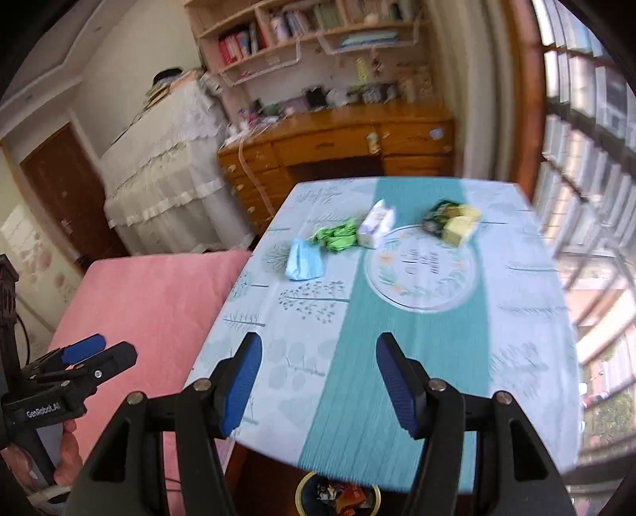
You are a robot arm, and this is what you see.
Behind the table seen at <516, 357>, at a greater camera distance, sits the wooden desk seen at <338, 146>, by 72.6 centimeters.
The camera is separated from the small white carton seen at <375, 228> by 44.1 centimeters.
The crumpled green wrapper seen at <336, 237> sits 44.3 centimeters from the camera.
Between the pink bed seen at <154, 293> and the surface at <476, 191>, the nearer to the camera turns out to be the surface at <476, 191>.
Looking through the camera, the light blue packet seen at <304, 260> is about 45.1 centimeters away.
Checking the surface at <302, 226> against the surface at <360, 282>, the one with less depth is the surface at <360, 282>.
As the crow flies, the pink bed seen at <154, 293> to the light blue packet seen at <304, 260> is 68.9 centimeters.
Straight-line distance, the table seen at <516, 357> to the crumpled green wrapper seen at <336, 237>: 36.8 centimeters.
